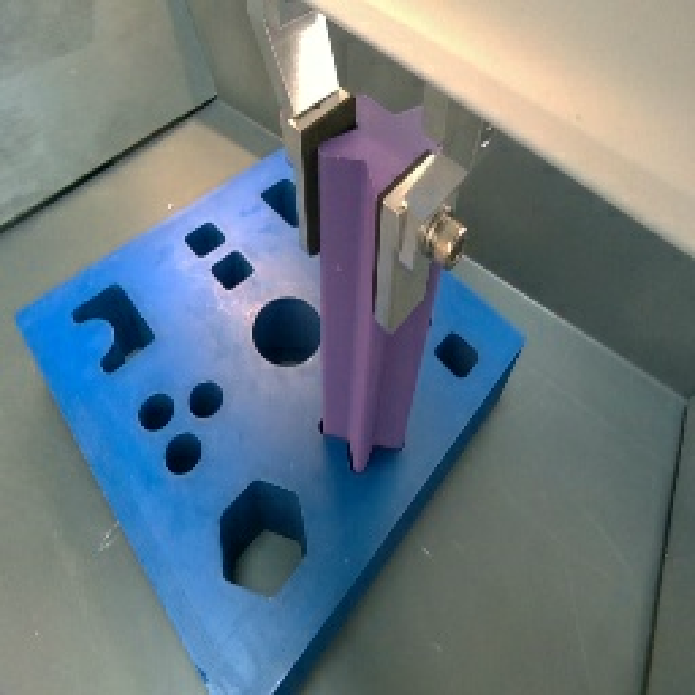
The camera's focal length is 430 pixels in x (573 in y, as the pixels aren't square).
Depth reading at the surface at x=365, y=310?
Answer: 155mm
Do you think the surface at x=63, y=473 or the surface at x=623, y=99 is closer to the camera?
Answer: The surface at x=623, y=99
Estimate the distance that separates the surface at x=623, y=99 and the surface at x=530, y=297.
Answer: 314mm
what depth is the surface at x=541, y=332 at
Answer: 335mm
